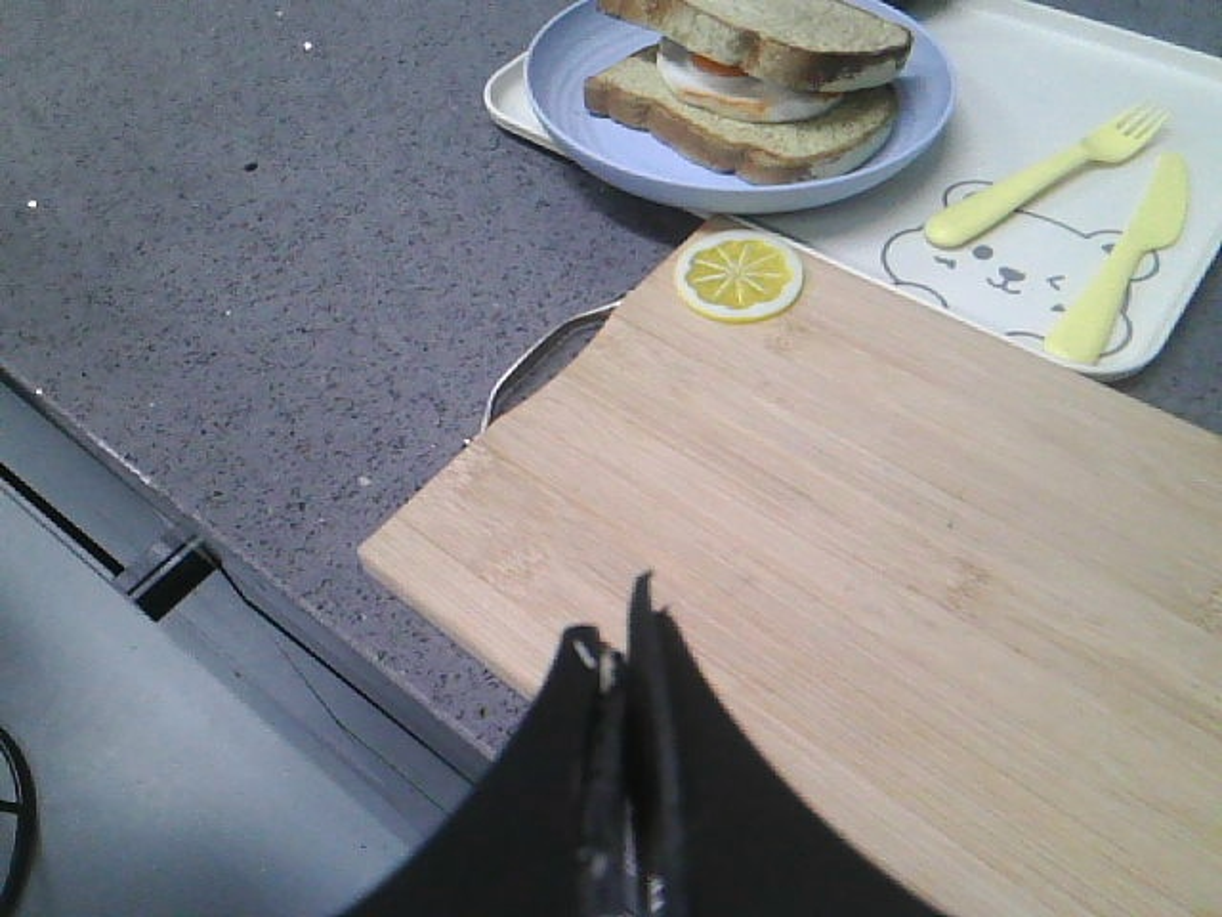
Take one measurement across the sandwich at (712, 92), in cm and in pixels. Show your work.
Physical span ~ 16.0 cm
Edges: (585, 92), (894, 92)
Span in the image = 894 - 585 = 309 px
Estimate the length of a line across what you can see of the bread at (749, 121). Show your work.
Physical span ~ 15.6 cm
Edges: (585, 94), (881, 144)
Span in the image = sqrt((881 - 585)**2 + (144 - 94)**2) = 300 px
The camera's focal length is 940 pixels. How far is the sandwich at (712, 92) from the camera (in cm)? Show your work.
Distance = focal length * physical span / span in the image = 940 * 16.0 / 309 = 48.7 cm
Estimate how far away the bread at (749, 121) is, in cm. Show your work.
Distance = focal length * physical span / span in the image = 940 * 15.6 / 300 = 48.9 cm
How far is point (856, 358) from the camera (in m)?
0.398
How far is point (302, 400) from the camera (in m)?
0.422
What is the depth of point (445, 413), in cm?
41.3
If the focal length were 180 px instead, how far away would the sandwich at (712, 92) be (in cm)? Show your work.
Distance = focal length * physical span / span in the image = 180 * 16.0 / 309 = 9.3 cm
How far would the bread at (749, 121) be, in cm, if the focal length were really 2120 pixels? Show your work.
Distance = focal length * physical span / span in the image = 2120 * 15.6 / 300 = 110.2 cm
